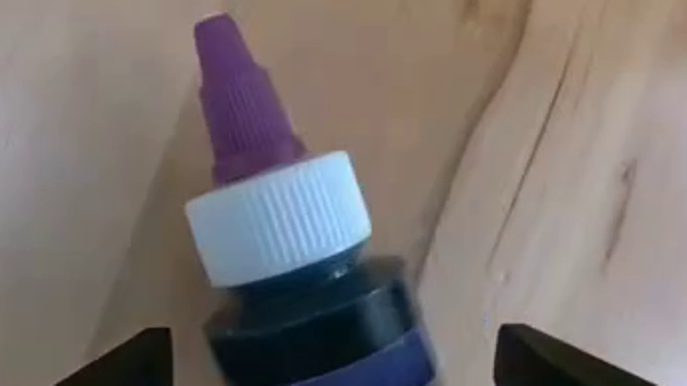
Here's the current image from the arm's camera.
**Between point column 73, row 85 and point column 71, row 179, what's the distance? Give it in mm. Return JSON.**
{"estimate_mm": 17}

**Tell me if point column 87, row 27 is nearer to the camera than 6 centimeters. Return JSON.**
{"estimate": false}

